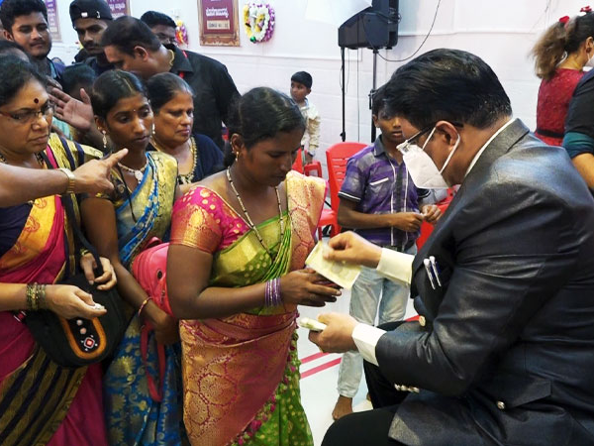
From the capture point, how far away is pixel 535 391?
1.04 meters

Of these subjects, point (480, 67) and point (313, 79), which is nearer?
point (480, 67)

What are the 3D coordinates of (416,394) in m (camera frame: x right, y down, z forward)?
(0.28, 0.40, 1.25)

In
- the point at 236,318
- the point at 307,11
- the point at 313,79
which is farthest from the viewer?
the point at 313,79

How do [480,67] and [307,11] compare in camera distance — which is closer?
[480,67]

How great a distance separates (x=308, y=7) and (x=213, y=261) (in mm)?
3735

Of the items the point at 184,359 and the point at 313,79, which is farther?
the point at 313,79

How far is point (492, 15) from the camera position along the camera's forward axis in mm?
4158

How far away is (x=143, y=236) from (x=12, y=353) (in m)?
0.50

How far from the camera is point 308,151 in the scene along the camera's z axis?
576 centimetres

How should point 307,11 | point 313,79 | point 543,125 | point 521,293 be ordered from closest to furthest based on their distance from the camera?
1. point 521,293
2. point 543,125
3. point 307,11
4. point 313,79

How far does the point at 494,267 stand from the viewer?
39.8 inches

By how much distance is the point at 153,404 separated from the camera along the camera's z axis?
5.99ft

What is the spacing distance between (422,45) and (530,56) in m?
1.08

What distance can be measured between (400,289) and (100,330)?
146cm

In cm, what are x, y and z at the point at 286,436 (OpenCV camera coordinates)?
(-3, 69, 176)

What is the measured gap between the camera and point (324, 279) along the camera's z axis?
1445 millimetres

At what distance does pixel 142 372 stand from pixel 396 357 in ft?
3.24

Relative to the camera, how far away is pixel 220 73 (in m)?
3.00

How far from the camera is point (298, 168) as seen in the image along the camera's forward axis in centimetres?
450

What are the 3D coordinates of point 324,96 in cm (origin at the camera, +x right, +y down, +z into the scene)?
(30, -139, 594)

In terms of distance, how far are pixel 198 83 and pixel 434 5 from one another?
101 inches

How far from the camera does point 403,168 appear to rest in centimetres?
244
